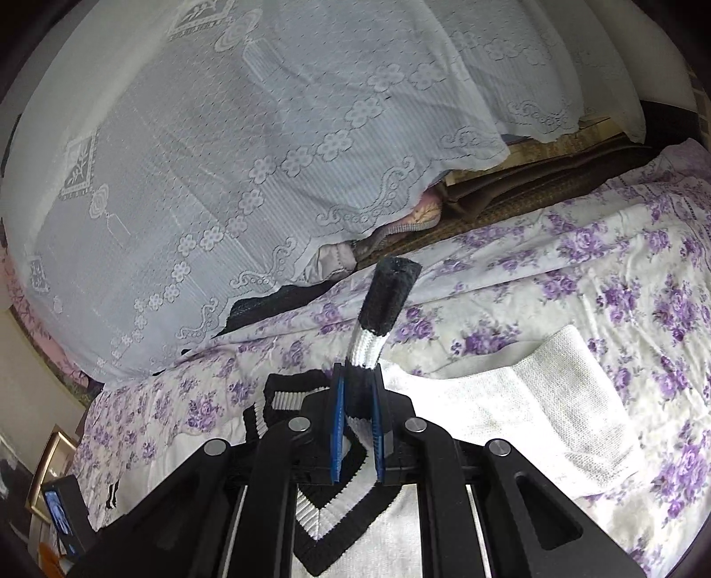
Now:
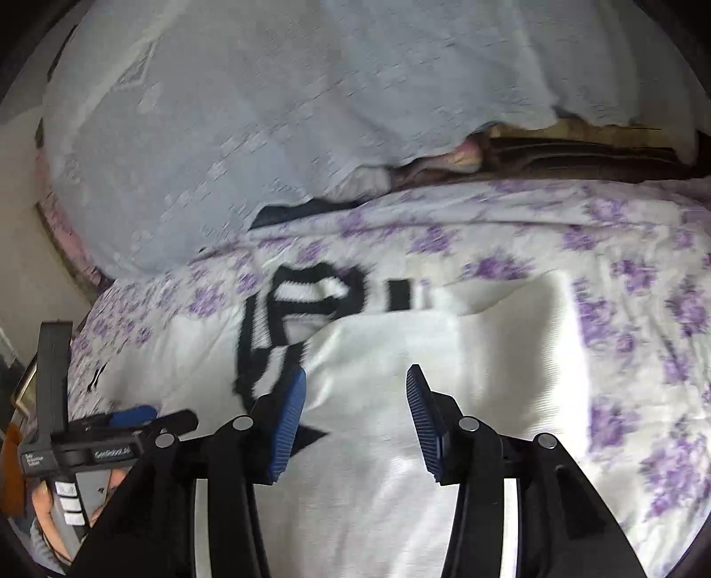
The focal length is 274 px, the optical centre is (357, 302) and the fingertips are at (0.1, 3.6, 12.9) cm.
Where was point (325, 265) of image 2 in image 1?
[313, 371]
